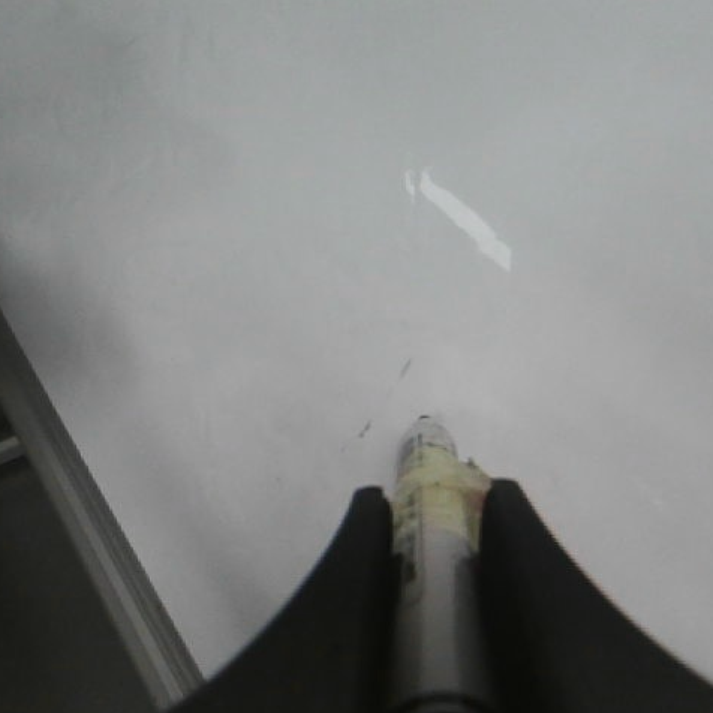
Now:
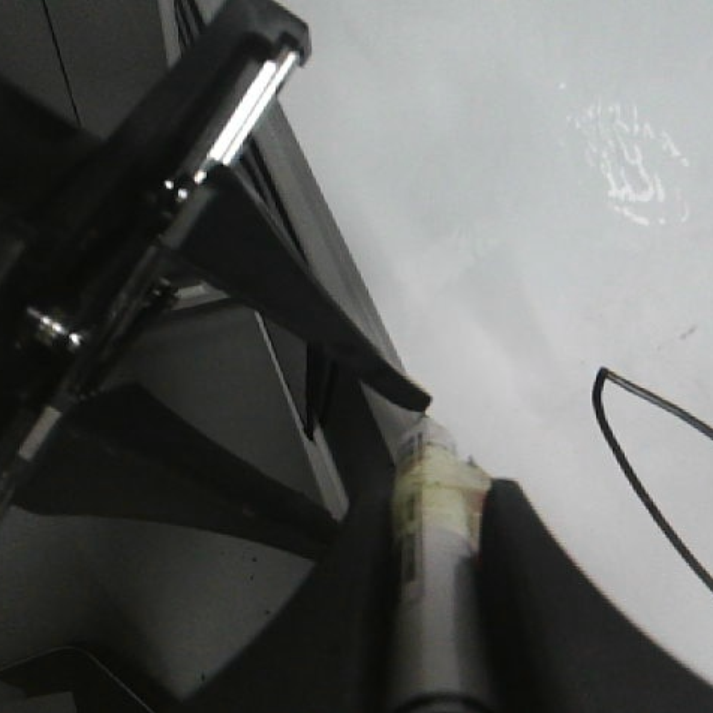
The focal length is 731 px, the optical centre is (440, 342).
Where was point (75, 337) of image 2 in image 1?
moved
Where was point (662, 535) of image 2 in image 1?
hidden
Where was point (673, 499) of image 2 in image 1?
hidden
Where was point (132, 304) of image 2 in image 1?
moved
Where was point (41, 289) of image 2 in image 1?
moved
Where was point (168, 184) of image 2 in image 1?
moved
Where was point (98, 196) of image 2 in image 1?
moved
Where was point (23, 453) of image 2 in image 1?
moved
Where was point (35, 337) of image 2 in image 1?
moved
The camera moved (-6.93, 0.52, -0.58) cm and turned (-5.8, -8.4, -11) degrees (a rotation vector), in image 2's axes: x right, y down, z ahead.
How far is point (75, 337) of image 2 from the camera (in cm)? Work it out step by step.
In image 1: it moved, so can't triangulate
Depth ≈ 15.1 cm
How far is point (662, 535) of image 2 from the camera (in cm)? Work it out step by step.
In image 1: hidden, so can't triangulate
Depth ≈ 22.3 cm
